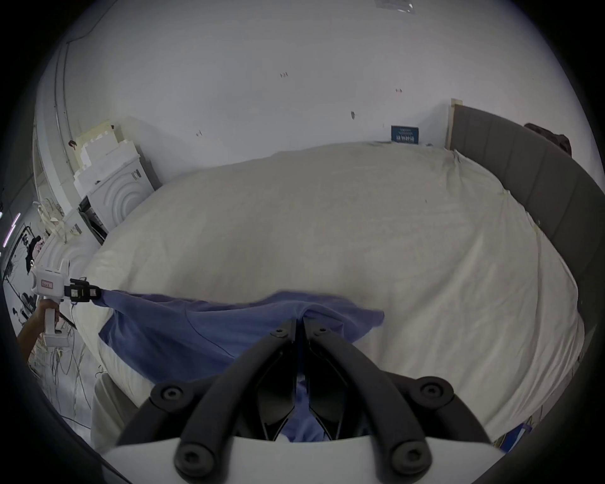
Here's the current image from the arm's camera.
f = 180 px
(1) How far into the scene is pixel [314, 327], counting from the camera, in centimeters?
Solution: 9.0
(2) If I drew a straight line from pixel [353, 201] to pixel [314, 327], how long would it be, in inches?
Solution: 16.3
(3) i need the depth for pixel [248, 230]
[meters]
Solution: 0.437
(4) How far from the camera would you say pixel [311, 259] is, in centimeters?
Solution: 34.3
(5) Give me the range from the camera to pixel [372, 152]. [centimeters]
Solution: 71.3
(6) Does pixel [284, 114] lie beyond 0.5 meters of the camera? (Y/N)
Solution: Y
